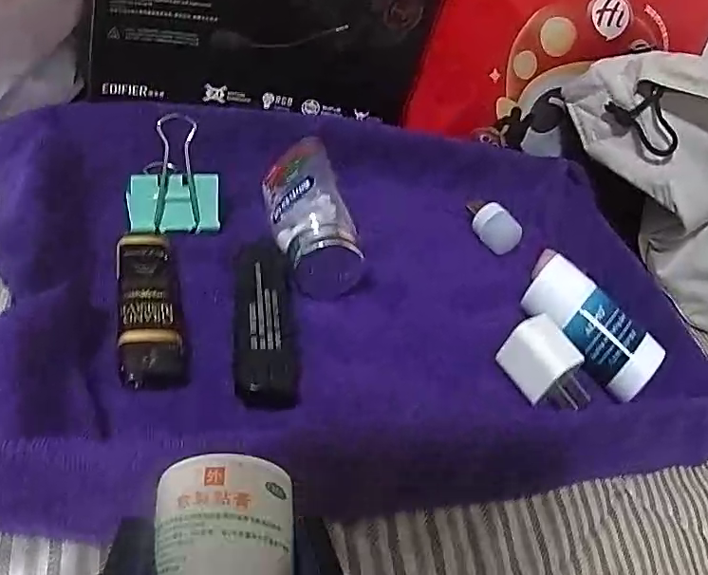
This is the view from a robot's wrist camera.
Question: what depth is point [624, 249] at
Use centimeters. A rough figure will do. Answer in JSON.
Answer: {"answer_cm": 34}

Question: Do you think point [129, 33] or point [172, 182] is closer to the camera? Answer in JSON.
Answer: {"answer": "point [172, 182]"}

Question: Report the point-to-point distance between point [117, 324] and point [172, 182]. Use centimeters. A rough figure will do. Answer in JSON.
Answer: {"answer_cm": 8}

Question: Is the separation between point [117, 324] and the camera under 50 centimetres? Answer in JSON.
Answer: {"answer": true}

